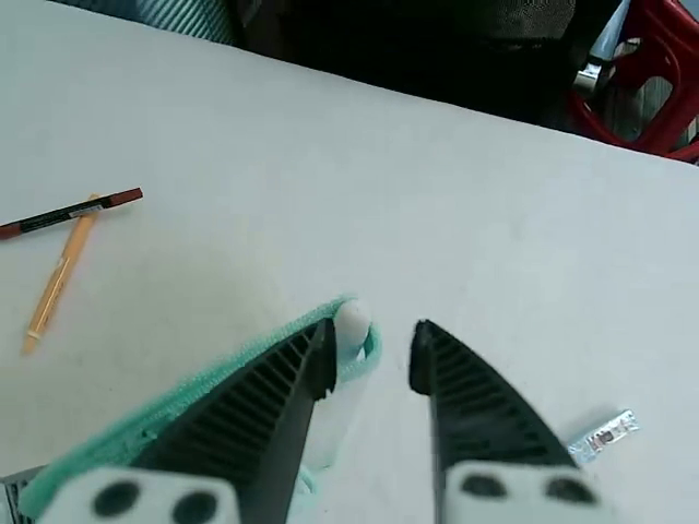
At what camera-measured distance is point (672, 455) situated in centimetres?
36.0

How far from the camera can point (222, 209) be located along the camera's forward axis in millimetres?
428

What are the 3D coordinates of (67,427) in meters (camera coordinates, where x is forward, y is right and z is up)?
(0.346, -0.205, -0.116)

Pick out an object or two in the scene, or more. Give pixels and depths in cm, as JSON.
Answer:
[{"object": "little block", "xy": [601, 438], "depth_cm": 35.7}]

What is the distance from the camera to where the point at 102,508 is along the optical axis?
0.236 ft

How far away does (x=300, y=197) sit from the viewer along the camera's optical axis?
0.437 metres

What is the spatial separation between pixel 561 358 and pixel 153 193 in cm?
36.7

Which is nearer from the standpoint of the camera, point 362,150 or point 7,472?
point 7,472

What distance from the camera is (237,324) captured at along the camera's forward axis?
385 mm

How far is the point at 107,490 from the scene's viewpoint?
0.075m

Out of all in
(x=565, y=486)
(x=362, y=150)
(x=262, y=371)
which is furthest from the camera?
(x=362, y=150)

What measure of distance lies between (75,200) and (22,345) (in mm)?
128

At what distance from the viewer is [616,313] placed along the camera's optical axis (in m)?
0.404

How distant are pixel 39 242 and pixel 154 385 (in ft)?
0.527

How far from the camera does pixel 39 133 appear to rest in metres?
0.451

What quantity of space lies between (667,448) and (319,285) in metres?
0.288

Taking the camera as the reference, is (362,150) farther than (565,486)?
Yes

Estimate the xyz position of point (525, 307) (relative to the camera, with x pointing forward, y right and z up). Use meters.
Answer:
(0.403, 0.135, -0.037)
